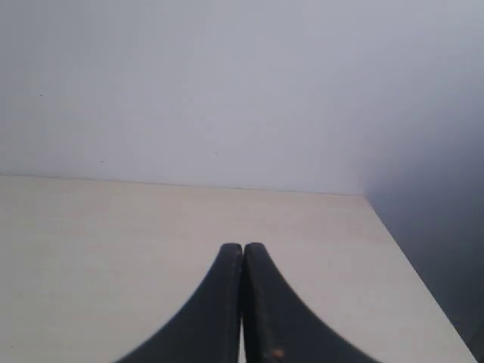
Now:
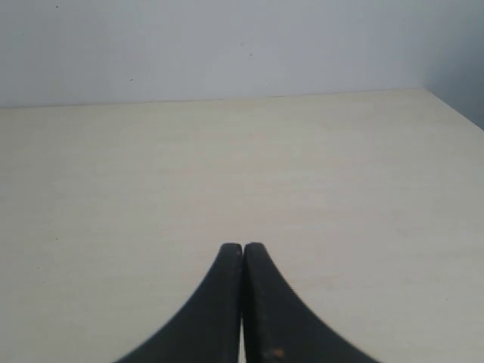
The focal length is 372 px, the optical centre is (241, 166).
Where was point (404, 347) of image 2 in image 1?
out of view
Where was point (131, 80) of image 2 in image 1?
[105, 163]
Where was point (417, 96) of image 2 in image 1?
[358, 206]
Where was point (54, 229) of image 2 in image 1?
[18, 339]
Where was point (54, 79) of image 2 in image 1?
[30, 154]
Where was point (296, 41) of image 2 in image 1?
[259, 149]
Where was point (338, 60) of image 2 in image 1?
[294, 167]
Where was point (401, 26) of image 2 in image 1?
[350, 149]
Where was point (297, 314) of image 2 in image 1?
on the gripper
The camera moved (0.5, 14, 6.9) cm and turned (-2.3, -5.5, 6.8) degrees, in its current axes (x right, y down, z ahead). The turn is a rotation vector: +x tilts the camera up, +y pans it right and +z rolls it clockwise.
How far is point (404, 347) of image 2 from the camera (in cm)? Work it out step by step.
In image 1: out of view, so can't triangulate
Depth by eye ≈ 27.6 cm
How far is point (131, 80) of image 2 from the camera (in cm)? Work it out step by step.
In image 1: (105, 163)
Lens distortion: small
With the camera's turn undone = (105, 163) rotated by (2.3, 5.5, -6.8) degrees = (144, 162)
Parallax in y = 162 − 80 = 82 px
Pixels from centre = 162 − 166 = -4 px
Depth = (focal length × move down − pixels from centre × move ahead) / parallax = (372 × 14 − (-4) × 6.9) / 82 = (5208 − (-27.6)) / 82 = 5235.6 / 82 = 63.8 cm
